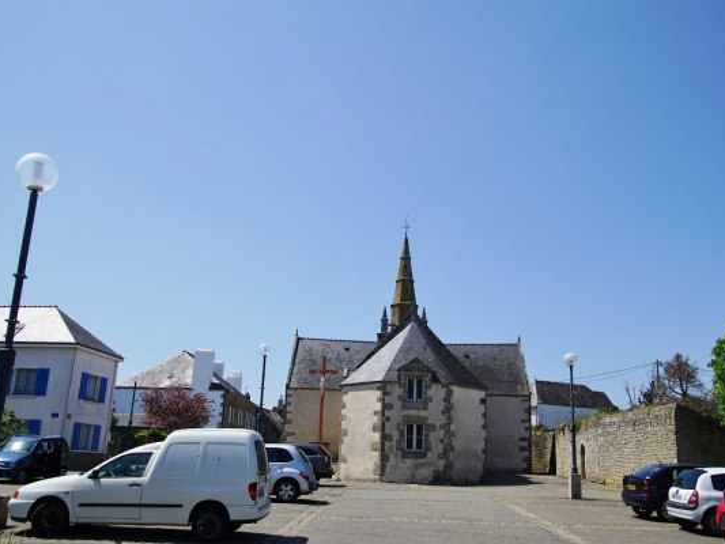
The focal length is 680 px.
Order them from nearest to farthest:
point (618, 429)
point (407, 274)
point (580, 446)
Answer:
point (618, 429)
point (580, 446)
point (407, 274)

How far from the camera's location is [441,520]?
14983 millimetres

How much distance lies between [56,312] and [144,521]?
23.5 meters

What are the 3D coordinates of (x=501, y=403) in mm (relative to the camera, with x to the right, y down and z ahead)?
(9203, 8714, 44842)

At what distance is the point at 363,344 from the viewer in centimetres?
4951

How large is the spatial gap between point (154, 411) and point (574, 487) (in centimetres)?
2484

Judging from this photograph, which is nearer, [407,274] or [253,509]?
[253,509]

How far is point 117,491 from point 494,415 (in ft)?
120

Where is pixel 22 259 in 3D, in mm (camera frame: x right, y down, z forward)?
(-4354, -163, 8824)

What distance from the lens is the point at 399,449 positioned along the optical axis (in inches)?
1274

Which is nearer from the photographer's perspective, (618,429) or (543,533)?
(543,533)

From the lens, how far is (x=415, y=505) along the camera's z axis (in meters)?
18.8

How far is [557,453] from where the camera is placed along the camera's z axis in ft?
134

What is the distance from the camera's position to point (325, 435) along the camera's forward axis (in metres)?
44.4

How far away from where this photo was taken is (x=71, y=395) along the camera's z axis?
29.5 meters

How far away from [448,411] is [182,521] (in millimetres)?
23315

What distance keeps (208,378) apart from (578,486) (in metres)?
28.7

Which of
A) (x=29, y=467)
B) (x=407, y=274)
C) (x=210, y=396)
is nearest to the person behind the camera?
(x=29, y=467)

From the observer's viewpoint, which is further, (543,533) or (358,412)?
(358,412)

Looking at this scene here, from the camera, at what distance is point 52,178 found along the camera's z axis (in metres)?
8.92

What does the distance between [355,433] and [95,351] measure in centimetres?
1290

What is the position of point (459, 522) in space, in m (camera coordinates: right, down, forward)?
(2.08, 5.40, 14.56)

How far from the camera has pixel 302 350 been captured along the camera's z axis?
4834cm
